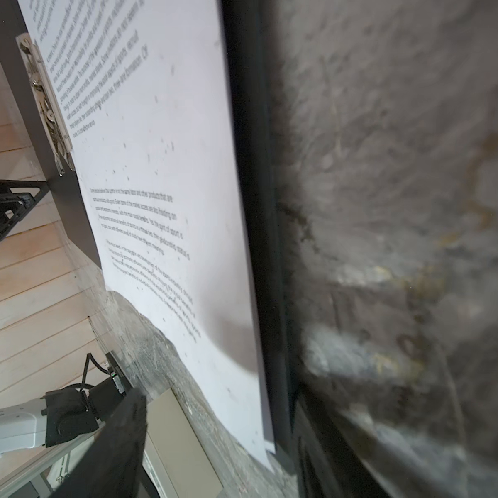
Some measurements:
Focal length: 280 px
**Question:** My fingers need to get to the files located at (161, 172). Left or right, up or down, forward or back, by how much each?
A: left by 1.8 cm, up by 6.3 cm and forward by 4.2 cm B: left by 1.8 cm, down by 6.3 cm and forward by 4.2 cm
**Answer:** A: left by 1.8 cm, up by 6.3 cm and forward by 4.2 cm

